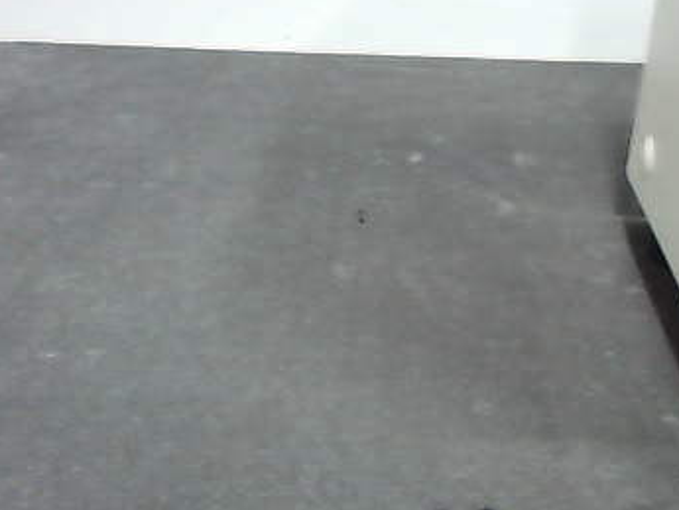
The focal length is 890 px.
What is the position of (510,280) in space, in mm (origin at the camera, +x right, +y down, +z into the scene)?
(78, 11, 406)

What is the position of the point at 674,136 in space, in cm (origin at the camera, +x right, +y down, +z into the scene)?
(13.5, -4.9, 35.3)

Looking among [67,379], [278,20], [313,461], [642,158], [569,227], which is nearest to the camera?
[313,461]

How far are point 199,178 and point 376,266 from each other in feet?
0.449

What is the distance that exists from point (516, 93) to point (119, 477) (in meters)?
0.425

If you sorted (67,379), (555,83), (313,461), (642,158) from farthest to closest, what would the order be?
(555,83) → (642,158) → (67,379) → (313,461)

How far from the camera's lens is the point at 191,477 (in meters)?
0.301

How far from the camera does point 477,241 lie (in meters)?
0.441

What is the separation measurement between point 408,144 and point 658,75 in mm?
197

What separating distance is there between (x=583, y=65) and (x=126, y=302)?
0.431 m

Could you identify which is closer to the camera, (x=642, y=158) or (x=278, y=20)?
(x=642, y=158)

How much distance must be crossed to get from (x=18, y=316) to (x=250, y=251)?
10.3 cm

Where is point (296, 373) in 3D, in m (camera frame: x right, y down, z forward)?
(-0.017, 0.046, 0.350)

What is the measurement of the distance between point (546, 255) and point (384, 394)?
5.33 inches

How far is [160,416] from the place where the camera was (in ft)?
1.081

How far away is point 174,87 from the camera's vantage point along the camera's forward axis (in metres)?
0.640

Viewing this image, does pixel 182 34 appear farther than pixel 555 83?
Yes

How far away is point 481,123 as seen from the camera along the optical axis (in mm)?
580

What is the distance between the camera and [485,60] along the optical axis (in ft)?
2.293

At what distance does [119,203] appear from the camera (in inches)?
19.08

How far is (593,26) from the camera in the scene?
686 millimetres

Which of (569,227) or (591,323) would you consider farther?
(569,227)

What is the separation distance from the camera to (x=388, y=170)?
51.9cm
